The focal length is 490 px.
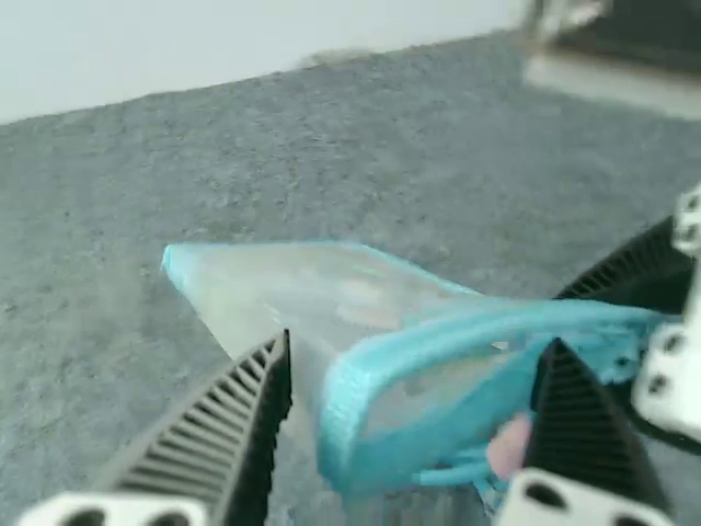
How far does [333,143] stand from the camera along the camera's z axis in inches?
14.84

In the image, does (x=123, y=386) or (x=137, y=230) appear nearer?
(x=123, y=386)

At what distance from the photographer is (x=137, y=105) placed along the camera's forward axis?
0.425 m

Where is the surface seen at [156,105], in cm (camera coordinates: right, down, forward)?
(-16.5, -13.6, 42.3)

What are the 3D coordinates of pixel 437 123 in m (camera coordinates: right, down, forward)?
(0.068, -0.109, 0.381)

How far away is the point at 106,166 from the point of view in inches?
15.09

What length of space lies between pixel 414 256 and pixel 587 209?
11.7 centimetres

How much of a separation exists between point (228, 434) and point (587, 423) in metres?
0.066

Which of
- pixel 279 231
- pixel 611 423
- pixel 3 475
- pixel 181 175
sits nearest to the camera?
pixel 611 423

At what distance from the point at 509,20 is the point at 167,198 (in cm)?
33.3

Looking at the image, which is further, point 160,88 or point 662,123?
point 160,88

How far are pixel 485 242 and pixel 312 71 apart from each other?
230 millimetres

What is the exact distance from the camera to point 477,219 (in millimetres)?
322

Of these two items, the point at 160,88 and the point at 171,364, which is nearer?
the point at 171,364

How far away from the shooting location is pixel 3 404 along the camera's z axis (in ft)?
0.892

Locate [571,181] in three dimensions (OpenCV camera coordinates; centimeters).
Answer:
(14.9, -5.6, 33.4)

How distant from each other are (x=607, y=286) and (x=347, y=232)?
7.38 inches

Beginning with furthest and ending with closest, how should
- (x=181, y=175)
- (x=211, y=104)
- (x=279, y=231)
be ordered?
(x=211, y=104), (x=181, y=175), (x=279, y=231)

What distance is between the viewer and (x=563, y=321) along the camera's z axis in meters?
0.121

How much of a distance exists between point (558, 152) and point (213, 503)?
34.3cm

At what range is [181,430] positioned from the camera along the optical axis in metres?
0.091

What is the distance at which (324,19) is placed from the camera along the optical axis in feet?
1.342

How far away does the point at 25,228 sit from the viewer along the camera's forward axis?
1.152ft
